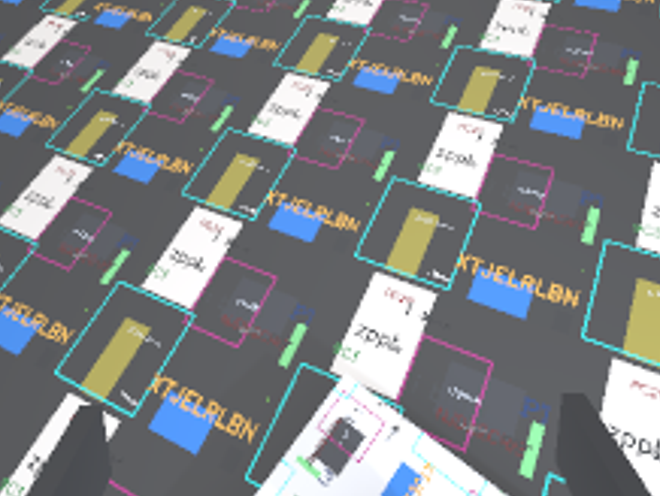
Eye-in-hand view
Input: Tell me the distance from the camera to the point at column 134, row 68. (in centimetres) Answer in JSON.
Output: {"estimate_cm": 62.1}
Input: What depth does the camera see the point at column 534, row 176 at? (in centimetres) Answer in JSON.
Output: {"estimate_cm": 47.8}
Input: How far apart are the point at column 134, row 68 and the point at column 264, row 334 in real space, point to point? (in centimetres) Answer in JSON.
Output: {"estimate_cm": 35.6}
